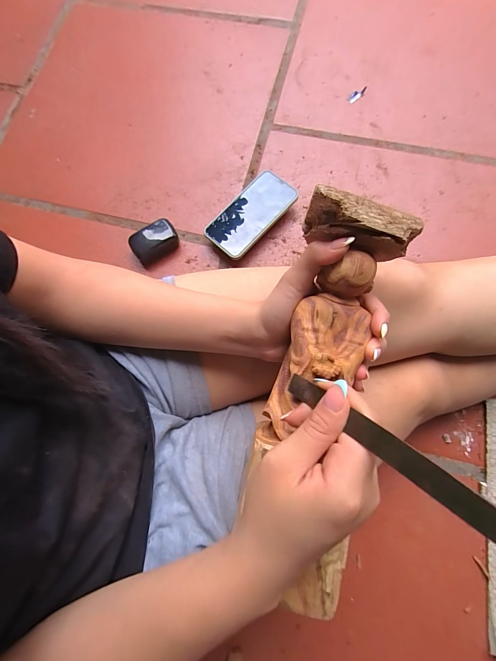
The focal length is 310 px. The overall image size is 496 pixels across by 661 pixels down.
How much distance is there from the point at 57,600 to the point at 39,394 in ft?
0.564

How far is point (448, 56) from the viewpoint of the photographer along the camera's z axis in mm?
620

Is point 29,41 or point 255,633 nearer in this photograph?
point 255,633

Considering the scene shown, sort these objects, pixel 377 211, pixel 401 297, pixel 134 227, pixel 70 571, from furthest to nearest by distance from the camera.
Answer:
pixel 134 227 → pixel 401 297 → pixel 70 571 → pixel 377 211

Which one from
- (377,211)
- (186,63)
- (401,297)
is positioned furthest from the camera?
(186,63)

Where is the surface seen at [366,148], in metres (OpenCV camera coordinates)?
(0.218, -0.336, 0.566)

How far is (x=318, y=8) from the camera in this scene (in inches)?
25.65

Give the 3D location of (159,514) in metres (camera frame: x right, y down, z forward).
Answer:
(-0.083, 0.171, 0.285)

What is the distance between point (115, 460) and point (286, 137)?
0.596 metres

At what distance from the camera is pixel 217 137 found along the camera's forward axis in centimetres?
57.5

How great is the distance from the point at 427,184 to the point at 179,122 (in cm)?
47.3

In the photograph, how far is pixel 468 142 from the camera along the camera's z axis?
1.857ft

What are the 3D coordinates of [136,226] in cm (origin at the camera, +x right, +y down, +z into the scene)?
(-19.6, -18.3, 54.0)

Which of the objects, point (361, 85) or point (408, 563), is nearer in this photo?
point (408, 563)

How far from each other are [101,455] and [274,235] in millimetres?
405

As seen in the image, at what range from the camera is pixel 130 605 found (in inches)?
8.27

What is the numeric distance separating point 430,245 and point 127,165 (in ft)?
1.820

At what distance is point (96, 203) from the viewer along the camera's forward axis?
55.5 cm

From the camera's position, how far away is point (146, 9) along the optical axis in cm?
69.2

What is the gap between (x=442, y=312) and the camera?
315 millimetres

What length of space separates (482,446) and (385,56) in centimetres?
72.9

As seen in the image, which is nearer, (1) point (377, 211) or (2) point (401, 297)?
(1) point (377, 211)

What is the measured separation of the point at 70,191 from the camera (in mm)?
565
